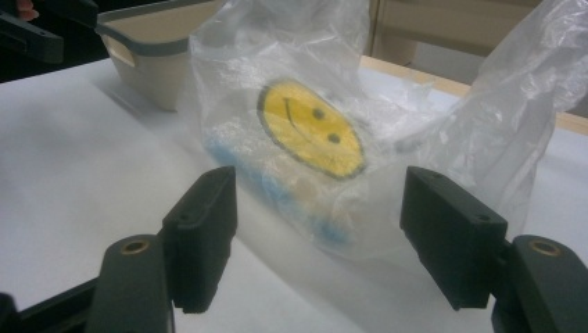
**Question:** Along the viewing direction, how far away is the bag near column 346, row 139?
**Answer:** 0.262 metres.

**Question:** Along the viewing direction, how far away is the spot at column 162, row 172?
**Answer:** 0.298 metres.

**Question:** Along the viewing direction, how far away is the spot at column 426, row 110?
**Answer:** 0.383 metres.

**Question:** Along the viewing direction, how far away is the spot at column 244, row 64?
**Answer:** 0.268 metres.

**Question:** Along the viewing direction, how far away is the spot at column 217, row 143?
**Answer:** 0.246 metres.

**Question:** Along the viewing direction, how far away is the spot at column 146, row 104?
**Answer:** 0.402 metres.

